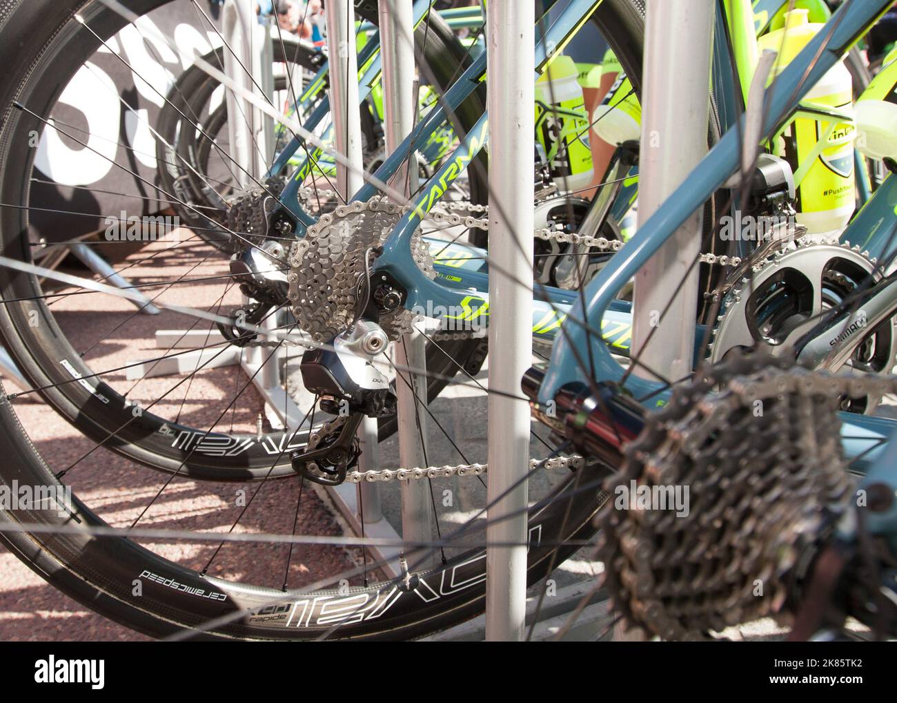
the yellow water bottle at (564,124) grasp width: 0.08m.
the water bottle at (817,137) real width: 0.09m.
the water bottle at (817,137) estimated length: 0.24m.
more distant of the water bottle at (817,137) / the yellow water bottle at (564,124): The yellow water bottle.
